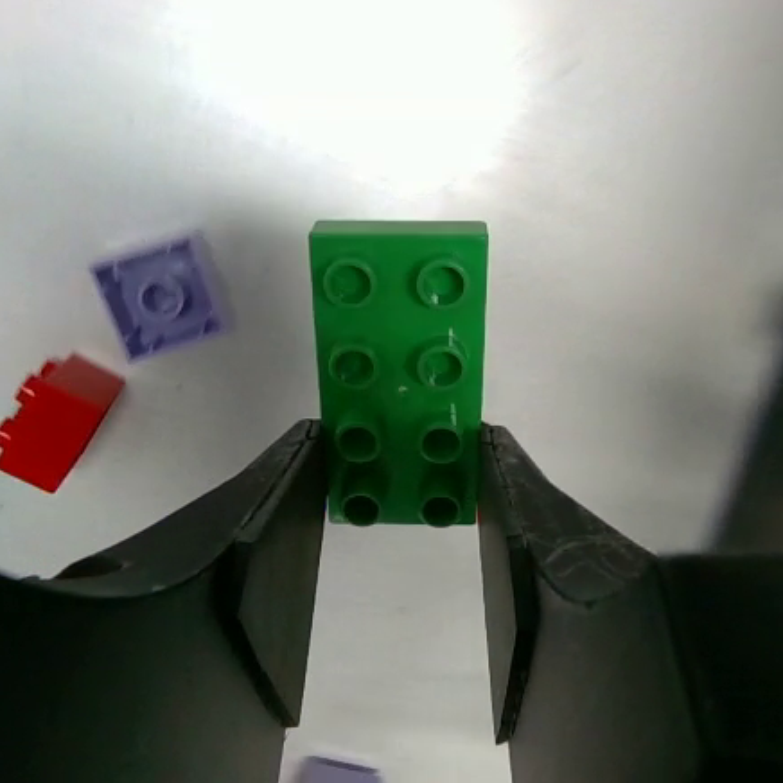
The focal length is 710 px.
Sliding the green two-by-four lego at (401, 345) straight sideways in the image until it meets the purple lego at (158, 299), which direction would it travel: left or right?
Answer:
left
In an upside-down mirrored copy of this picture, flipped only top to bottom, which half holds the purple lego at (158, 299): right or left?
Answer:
left
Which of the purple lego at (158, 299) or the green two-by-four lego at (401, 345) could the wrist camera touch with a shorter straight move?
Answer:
the green two-by-four lego
